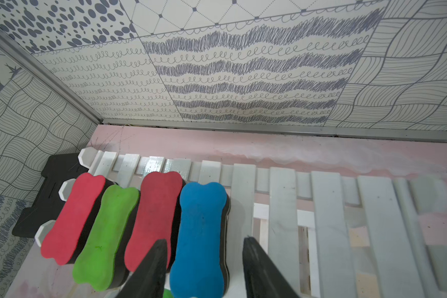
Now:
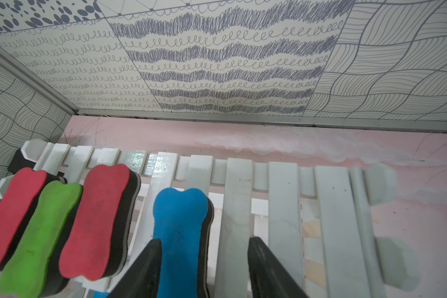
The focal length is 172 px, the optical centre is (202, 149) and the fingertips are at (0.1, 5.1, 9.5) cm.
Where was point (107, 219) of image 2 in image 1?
[165, 221]
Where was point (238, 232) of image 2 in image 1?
[287, 236]
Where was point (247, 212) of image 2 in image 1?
[294, 218]
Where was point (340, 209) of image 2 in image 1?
[387, 218]
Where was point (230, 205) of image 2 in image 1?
[276, 211]
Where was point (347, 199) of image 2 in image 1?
[394, 208]
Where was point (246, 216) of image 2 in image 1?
[293, 221]
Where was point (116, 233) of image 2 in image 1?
[174, 234]
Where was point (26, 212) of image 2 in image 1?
[90, 212]
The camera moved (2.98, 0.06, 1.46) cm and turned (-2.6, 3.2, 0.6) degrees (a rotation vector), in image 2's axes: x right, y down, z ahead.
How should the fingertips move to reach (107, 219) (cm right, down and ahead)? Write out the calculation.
In image 1: (165, 221)
Lens distortion: small
With the camera's turn undone = (165, 221) rotated by (2.6, -3.2, -0.6) degrees = (156, 213)
Shift in x = 156 - 107 = 49 px
Pixels from centre = 156 - 202 = -46 px
Depth = (focal length * move right - pixels from centre * move ahead) / shift = (172 * 2.98 - (-46) * 1.46) / 49 = (512.56 - (-67.16)) / 49 = 579.72 / 49 = 11.8 cm
Right of the camera: about -6.6 cm
Down from the camera: about 4.5 cm
Offset = (right, down, depth) - fingertips = (-6.6, 4.5, 11.8) - (0.1, 5.1, 9.5) = (-6.7, -0.6, 2.3) cm
Is that point where the fingertips would close? no
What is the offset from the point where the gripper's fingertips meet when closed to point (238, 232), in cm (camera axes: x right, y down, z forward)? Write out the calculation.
In image 1: (287, 236)
Lens distortion: small
With the camera's turn undone = (287, 236) rotated by (2.6, -3.2, -0.6) degrees = (275, 224)
Shift in x = 275 - 238 = 37 px
Pixels from centre = 275 - 202 = 73 px
Depth = (focal length * move right - pixels from centre * move ahead) / shift = (172 * 2.98 - 73 * 1.46) / 37 = (512.56 - 106.58) / 37 = 405.98 / 37 = 11.0 cm
Right of the camera: about 2.3 cm
Down from the camera: about 4.9 cm
Offset = (right, down, depth) - fingertips = (2.3, 4.9, 11.0) - (0.1, 5.1, 9.5) = (2.2, -0.2, 1.5) cm
Is that point where the fingertips would close? maybe
